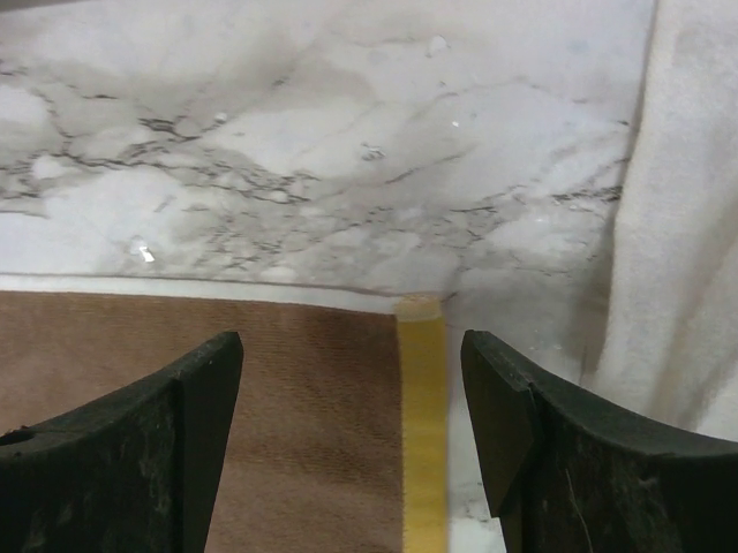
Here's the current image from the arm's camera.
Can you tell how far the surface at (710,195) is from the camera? 6 inches.
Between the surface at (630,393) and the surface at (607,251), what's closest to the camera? The surface at (630,393).
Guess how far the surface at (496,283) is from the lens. 7 inches.
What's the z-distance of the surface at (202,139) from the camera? 7 inches.
